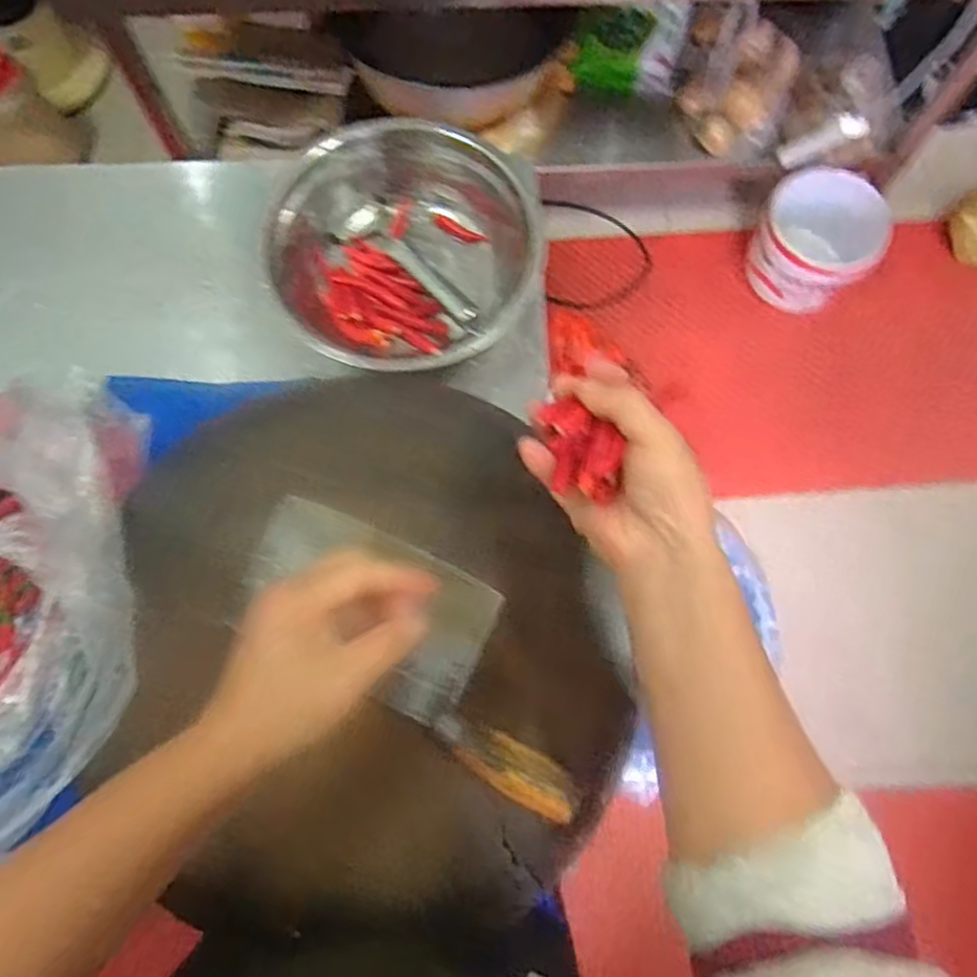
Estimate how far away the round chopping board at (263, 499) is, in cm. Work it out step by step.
Edges: (86, 769), (623, 766)
True size ≈ 36.7 cm
Apparent size = √((623 − 86)² + (769 − 766)²) = 537 px
Focal length ≈ 690 px
Distance from the camera = focal length × true size ÷ apparent size = 690 × 36.7 ÷ 537 = 47.2 cm
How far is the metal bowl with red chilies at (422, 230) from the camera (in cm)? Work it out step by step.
Edges: (261, 246), (546, 244)
True size ≈ 23.0 cm
Apparent size = √((546 − 261)² + (246 − 244)²) = 285 px
Distance from the camera = focal length × true size ÷ apparent size = 690 × 23.0 ÷ 285 = 55.7 cm
